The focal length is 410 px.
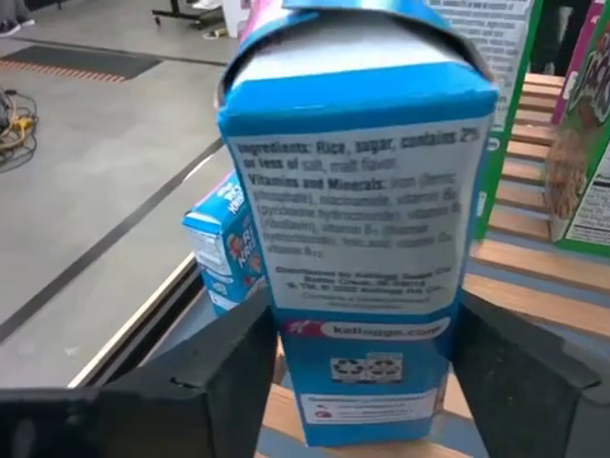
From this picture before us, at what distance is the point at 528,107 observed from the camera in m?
0.30

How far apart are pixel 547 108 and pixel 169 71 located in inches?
133.88

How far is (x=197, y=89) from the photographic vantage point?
2984 millimetres

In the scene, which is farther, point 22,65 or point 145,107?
point 22,65

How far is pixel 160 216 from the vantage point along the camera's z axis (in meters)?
1.90

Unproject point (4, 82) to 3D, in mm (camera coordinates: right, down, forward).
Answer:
(-2311, -1130, 3264)

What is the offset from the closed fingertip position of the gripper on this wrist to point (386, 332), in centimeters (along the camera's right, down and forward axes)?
(0.3, 0.3, -1.9)

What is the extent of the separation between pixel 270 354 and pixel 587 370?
0.203 feet

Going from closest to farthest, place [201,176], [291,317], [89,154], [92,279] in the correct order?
[291,317] → [92,279] → [201,176] → [89,154]

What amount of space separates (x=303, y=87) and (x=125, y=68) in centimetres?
382.2

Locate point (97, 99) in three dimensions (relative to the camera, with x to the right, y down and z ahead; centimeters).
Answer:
(-144.3, -89.7, 292.6)

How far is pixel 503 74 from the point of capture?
146 mm

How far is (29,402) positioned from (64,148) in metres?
2.80

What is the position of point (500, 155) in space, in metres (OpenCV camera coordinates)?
(0.081, -0.030, 0.168)

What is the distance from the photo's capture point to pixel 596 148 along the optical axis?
0.16 meters

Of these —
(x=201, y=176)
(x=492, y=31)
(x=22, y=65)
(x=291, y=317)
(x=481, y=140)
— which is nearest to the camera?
(x=481, y=140)

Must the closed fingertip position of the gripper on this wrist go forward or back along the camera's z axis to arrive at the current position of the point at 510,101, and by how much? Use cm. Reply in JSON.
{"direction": "forward", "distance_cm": 4.3}

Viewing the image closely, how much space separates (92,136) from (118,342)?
99.51 inches

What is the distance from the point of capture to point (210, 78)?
3.14 m

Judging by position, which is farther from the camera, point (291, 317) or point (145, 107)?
point (145, 107)

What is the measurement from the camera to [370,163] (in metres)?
0.06

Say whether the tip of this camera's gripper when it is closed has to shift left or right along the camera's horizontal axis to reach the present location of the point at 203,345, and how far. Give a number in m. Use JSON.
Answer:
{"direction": "left", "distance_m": 0.033}

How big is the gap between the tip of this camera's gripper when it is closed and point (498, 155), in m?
0.10

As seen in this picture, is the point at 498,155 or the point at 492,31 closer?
the point at 492,31

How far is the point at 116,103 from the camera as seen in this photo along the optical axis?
2.88m

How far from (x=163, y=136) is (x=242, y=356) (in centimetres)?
261.1

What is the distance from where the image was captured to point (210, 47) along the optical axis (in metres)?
3.66
